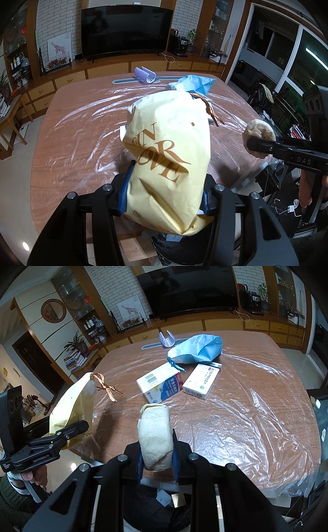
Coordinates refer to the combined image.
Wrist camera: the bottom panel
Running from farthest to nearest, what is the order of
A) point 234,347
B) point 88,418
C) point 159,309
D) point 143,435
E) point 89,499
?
point 159,309 → point 234,347 → point 88,418 → point 143,435 → point 89,499

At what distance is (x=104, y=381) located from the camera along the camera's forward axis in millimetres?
377

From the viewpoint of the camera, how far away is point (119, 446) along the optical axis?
223 mm

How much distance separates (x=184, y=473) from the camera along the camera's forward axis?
0.220 feet

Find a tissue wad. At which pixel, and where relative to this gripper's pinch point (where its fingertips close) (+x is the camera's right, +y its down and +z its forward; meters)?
(156, 436), offset (-0.003, -0.015, -0.046)

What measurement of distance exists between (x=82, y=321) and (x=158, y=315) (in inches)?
57.82

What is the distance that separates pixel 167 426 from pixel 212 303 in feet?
6.170

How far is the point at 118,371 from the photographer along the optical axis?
38.2 centimetres

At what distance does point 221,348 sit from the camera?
0.220m

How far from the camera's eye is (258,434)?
14.7cm

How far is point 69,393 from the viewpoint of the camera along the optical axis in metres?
0.148

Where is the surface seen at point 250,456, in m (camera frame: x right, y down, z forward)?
(0.135, 0.077, 0.135)

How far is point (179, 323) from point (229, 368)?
1.474 metres

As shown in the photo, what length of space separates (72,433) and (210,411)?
0.217 metres

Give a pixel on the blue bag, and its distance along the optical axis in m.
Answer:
(197, 352), 0.242 m

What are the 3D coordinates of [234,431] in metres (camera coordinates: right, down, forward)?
(0.118, 0.043, 0.168)

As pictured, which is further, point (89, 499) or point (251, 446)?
point (251, 446)

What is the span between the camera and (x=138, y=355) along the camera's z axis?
40.2 cm

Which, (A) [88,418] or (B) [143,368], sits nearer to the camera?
(A) [88,418]

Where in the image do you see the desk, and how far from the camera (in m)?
[246, 409], 0.178 m
